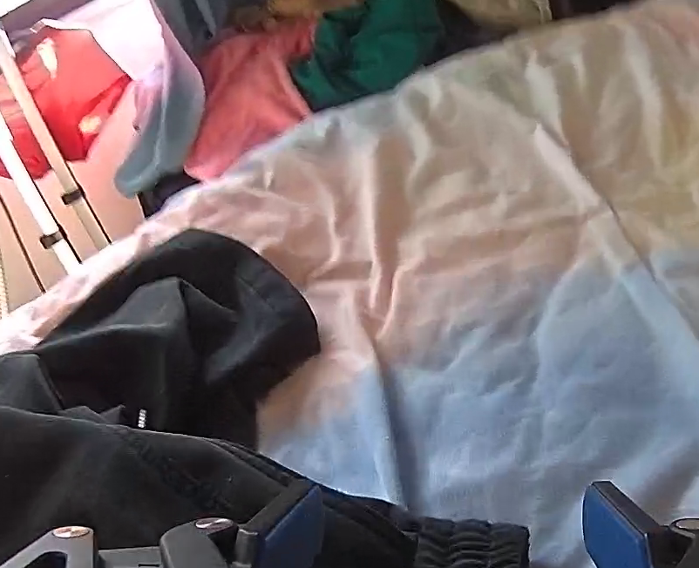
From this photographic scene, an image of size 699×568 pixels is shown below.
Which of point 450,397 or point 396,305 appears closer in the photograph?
point 450,397

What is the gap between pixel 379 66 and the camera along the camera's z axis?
1.227 metres

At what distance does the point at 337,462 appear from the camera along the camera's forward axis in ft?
1.148

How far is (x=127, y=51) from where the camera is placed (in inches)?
55.85

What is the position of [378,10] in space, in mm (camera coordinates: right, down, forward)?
(43, -557, 1248)

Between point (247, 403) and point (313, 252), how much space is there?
154 mm

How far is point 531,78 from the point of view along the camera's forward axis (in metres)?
0.654

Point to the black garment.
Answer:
(83, 395)

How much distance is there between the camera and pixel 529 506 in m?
0.284

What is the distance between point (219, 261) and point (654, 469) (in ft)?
1.196

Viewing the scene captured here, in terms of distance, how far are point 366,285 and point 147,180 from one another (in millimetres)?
969

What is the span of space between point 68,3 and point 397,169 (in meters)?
1.411

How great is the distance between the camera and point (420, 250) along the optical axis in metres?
0.477

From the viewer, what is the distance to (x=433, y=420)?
1.141 ft

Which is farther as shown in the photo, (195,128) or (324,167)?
(195,128)

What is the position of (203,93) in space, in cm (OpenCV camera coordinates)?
(-31.3, -39.8, 130.4)

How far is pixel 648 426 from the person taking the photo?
0.295 meters

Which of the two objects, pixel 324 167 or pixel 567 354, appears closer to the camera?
pixel 567 354
